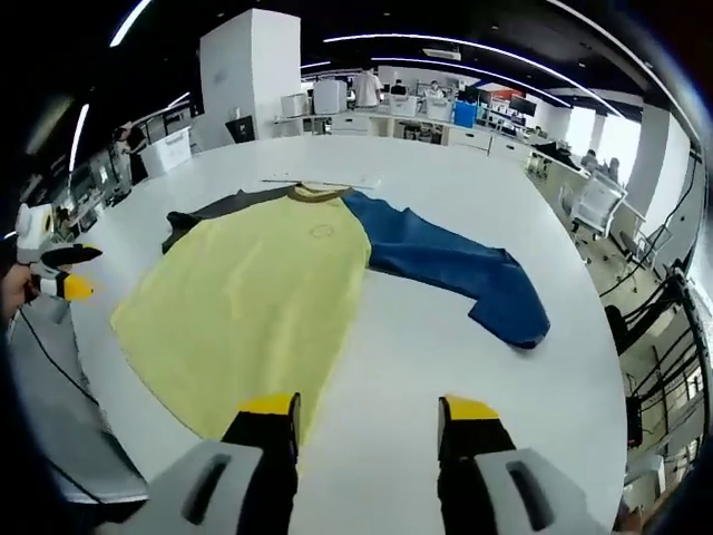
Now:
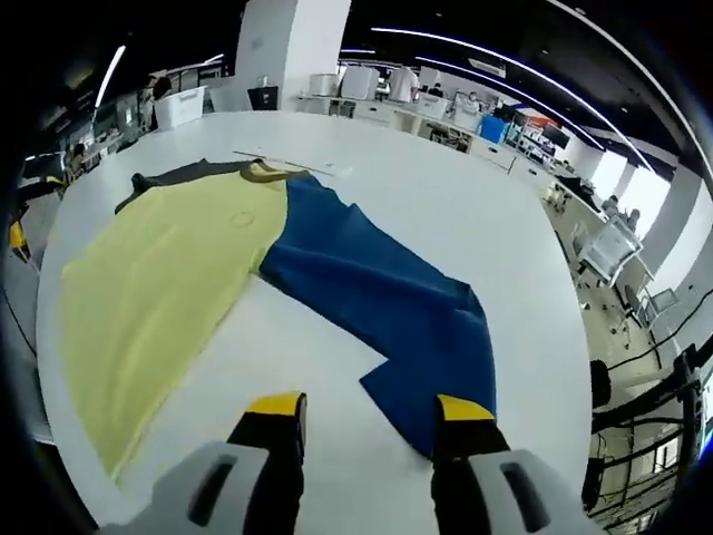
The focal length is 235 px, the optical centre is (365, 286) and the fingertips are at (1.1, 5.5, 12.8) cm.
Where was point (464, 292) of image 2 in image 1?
[502, 254]
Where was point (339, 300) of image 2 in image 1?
[433, 271]
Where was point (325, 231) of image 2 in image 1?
[397, 229]
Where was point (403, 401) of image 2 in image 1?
[497, 321]
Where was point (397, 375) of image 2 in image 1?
[487, 308]
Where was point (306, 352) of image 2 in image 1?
[429, 308]
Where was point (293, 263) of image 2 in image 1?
[394, 253]
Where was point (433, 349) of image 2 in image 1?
[500, 289]
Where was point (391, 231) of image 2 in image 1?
[438, 222]
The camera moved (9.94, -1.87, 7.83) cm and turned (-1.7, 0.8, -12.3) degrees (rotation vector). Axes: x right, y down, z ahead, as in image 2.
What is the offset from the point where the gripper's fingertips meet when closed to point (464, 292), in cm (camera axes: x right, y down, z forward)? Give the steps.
Match in image 1: (502, 254)
Lens distortion: too large to triangulate
Estimated depth ~ 21.1 cm
Right of the camera ~ 9.4 cm
Down from the camera ~ 0.6 cm
From the fingertips = (right, down, depth) - fingertips = (9.4, 0.6, 21.1) - (1.1, 5.5, 12.8) = (8.3, -4.9, 8.3) cm
Between the fingers? no
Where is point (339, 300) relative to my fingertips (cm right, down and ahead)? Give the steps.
Match in image 1: (433, 271)
Lens distortion: small
With the camera's turn undone = (433, 271) rotated by (1.7, -0.8, 12.3) degrees = (432, 279)
Parallax in x = 432 - 339 = 93 px
Pixels from centre = 432 - 365 = 67 px
Depth = (focal length * move right - pixels from centre * move ahead) / parallax = (235 * 9.94 - 67 * 7.83) / 93 = (2335.9 - 524.61) / 93 = 1811.29 / 93 = 19.5 cm
Right of the camera = (x - centre x) * depth / focal length = (339 - 365) * 19.5 / 235 = -2.2 cm
Down from the camera = (y - centre y) * depth / focal length = (300 - 286) * 19.5 / 235 = 1.2 cm
From the fingertips = (right, down, depth) - fingertips = (-2.2, 1.2, 19.5) - (1.1, 5.5, 12.8) = (-3.3, -4.3, 6.7) cm
Between the fingers? no
